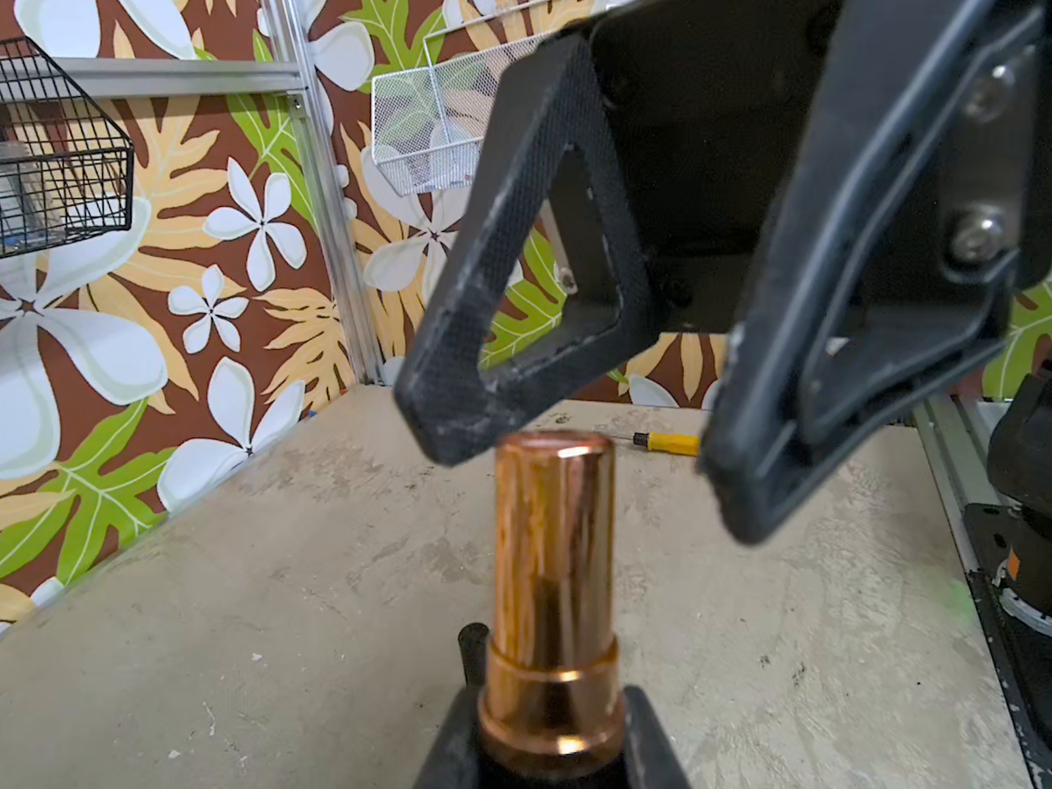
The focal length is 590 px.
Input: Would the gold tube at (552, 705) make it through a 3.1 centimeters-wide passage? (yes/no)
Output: Yes
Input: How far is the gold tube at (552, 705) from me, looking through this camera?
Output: It's roughly 7.2 centimeters from the lens.
